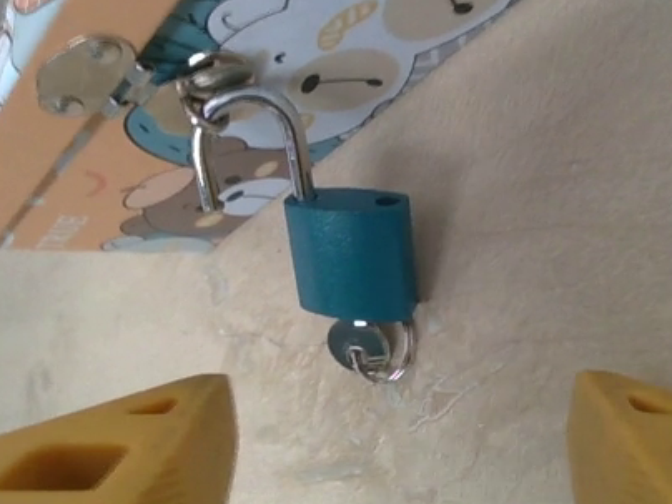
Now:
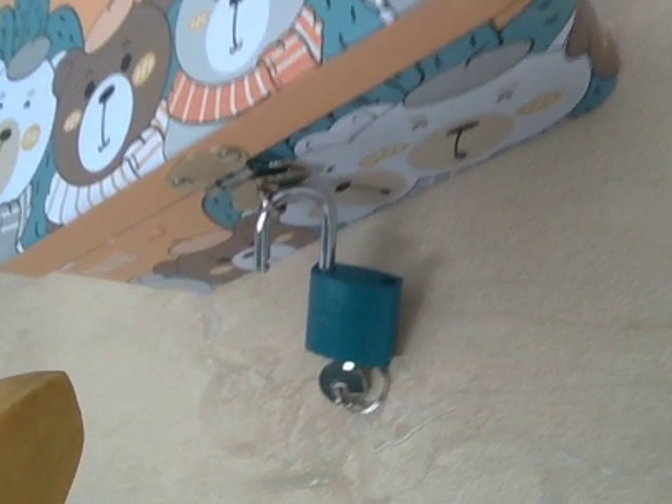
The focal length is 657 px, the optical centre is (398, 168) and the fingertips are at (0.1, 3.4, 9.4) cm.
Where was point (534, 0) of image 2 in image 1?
out of view
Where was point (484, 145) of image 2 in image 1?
out of view
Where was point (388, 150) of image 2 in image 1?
[350, 14]
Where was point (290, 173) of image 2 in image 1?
[221, 71]
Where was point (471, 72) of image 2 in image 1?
out of view
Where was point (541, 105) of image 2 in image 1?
out of view
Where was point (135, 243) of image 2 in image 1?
[73, 200]
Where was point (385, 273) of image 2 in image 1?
[383, 192]
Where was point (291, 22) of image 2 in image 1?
out of view
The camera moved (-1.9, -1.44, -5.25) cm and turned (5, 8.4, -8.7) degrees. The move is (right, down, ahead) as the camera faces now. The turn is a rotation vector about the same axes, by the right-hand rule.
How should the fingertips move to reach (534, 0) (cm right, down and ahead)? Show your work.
In image 1: out of view, so can't triangulate
Estimated depth: about 12.9 cm
Right of the camera = (x - centre x) * depth / focal length = (534 - 398) * 12.9 / 657 = 2.7 cm
Down from the camera = (y - centre y) * depth / focal length = (0 - 168) * 12.9 / 657 = -3.3 cm
Offset = (right, down, depth) - fingertips = (2.7, -3.3, 12.9) - (0.1, 3.4, 9.4) = (2.6, -6.7, 3.5) cm
Would the fingertips close on that exact spot? no
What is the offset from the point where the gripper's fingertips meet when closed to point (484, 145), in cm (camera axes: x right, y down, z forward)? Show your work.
In image 1: out of view, so can't triangulate
Estimated depth: about 17.3 cm
Right of the camera = (x - centre x) * depth / focal length = (484 - 398) * 17.3 / 657 = 2.3 cm
Down from the camera = (y - centre y) * depth / focal length = (145 - 168) * 17.3 / 657 = -0.6 cm
Offset = (right, down, depth) - fingertips = (2.3, -0.6, 17.3) - (0.1, 3.4, 9.4) = (2.2, -4.0, 7.9) cm
Would the fingertips close on that exact spot? no
